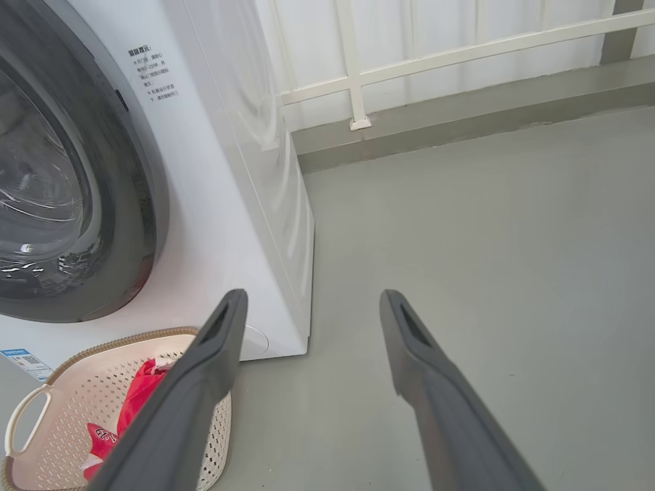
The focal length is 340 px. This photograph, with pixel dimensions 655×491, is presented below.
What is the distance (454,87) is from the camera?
120.0 cm

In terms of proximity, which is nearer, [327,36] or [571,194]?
[571,194]

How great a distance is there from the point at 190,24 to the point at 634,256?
29.10 inches

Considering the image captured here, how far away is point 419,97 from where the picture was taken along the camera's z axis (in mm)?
1220

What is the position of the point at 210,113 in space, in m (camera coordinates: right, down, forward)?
(-0.116, -0.131, 0.322)

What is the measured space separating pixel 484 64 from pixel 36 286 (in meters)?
1.358

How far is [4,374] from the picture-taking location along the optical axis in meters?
0.694

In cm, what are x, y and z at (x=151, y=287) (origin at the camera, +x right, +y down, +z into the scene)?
(-24.7, 5.9, 45.4)

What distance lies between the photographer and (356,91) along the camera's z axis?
3.499 feet

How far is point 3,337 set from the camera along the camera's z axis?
1.754 ft

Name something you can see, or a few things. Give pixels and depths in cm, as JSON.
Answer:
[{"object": "white railing", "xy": [480, 48], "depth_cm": 104.2}]

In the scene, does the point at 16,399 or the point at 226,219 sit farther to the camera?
the point at 16,399

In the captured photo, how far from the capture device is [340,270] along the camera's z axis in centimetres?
72.5

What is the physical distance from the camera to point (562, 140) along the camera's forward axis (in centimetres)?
92.3

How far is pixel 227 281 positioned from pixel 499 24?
3.778 feet

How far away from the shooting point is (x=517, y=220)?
72.3 cm

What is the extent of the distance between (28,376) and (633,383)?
3.525 ft

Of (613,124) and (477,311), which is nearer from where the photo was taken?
(477,311)
